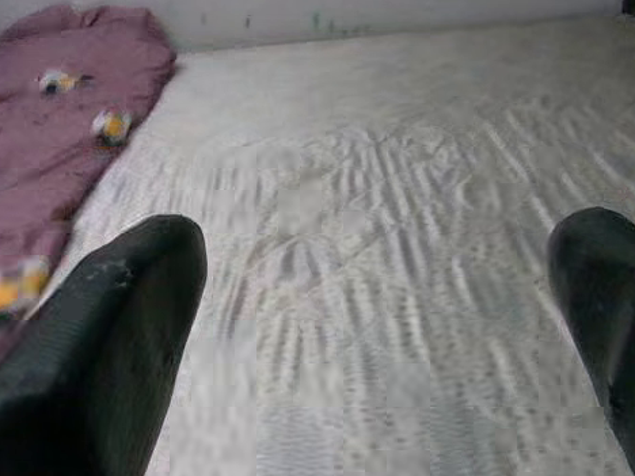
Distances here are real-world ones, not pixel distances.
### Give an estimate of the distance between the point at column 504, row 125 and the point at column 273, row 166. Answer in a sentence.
Taking depth into account, the point at column 504, row 125 and the point at column 273, row 166 are 0.390 m apart.

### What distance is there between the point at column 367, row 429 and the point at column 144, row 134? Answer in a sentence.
The estimated distance from the point at column 144, row 134 to the point at column 367, row 429 is 0.740 m.

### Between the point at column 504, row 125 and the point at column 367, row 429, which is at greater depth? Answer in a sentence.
Between the point at column 504, row 125 and the point at column 367, row 429, the object deeper in the scene is the point at column 504, row 125.

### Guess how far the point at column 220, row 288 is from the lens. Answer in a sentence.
The camera is separated from the point at column 220, row 288 by 0.647 m.

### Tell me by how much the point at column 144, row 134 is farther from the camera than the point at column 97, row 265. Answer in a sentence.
Subtracting the depth of the point at column 97, row 265 from that of the point at column 144, row 134 gives 0.942 m.

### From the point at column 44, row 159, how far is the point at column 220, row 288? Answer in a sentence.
The actual distance between the point at column 44, row 159 and the point at column 220, row 288 is close to 0.474 m.

